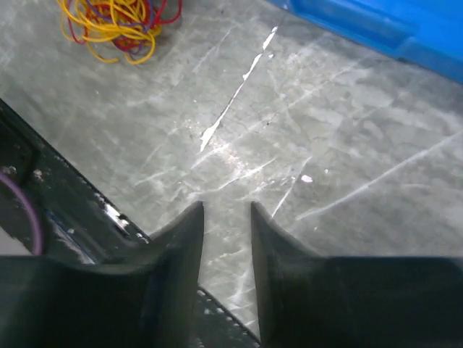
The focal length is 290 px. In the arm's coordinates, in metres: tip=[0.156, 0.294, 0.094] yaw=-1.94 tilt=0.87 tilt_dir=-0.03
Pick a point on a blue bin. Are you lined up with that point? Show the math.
Blue bin: at (420, 32)
Spot straight below the gripper: (269, 188)
Gap right in the image ≈ 0.090 m
Gap up in the image ≈ 0.086 m
Image right, in the arm's axes = (cos(yaw), sin(yaw)) = (cos(-1.94), sin(-1.94)) = (-0.361, -0.933)
Image up, in the arm's axes = (-sin(yaw), cos(yaw)) = (0.933, -0.361)
Move = gap right * image right + gap up * image up = 0.090 * (-0.361, -0.933) + 0.086 * (0.933, -0.361) = (0.048, -0.115) m
Target = tip + move = (0.156, 0.294) + (0.048, -0.115) = (0.204, 0.179) m
Length of the move = sqrt(0.048^2 + (-0.115)^2) = 0.125 m
Lined up (within 0.02 m)? 0.125 >= 0.02, so no
